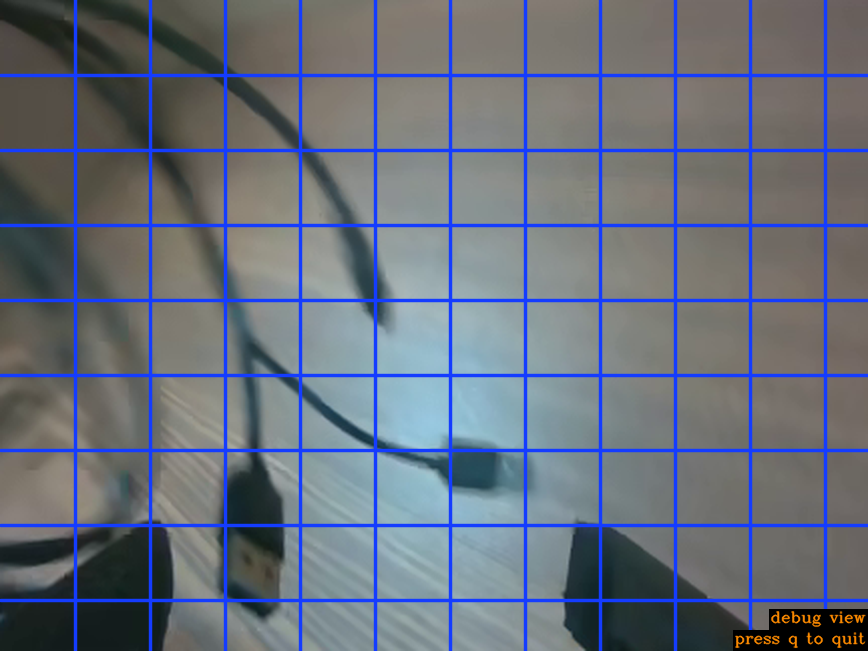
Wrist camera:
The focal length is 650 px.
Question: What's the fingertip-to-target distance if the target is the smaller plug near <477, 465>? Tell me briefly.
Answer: 32.1 cm from the fingertips.

